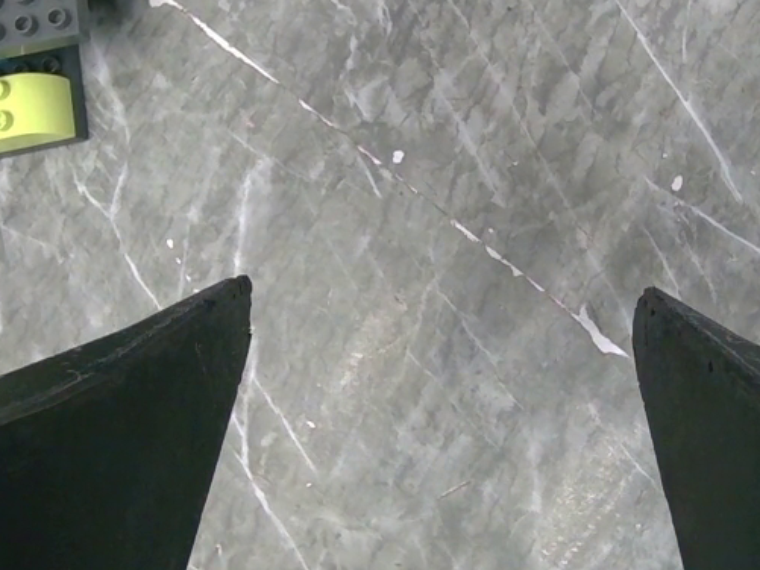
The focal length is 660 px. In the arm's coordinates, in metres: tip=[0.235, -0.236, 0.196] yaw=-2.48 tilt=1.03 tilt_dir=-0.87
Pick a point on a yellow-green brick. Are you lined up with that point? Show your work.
Yellow-green brick: pixel (15, 109)
Going straight down, the gripper lands at: (473, 306)
Error right in the picture ~ -0.228 m
Error up in the picture ~ 0.093 m
Picture right, in the arm's axes = (cos(yaw), sin(yaw)) = (cos(-2.48), sin(-2.48)) = (-0.789, -0.614)
Picture up, in the arm's axes = (-sin(yaw), cos(yaw)) = (0.614, -0.789)
Move = error right * picture right + error up * picture up = -0.228 * (-0.789, -0.614) + 0.093 * (0.614, -0.789) = (0.237, 0.067) m
Goal = tip + move = (0.235, -0.236) + (0.237, 0.067) = (0.472, -0.169) m
Distance to move = sqrt(0.237**2 + 0.067**2) = 0.246 m
Lined up (within 0.02 m)? 0.246 >= 0.02, so no
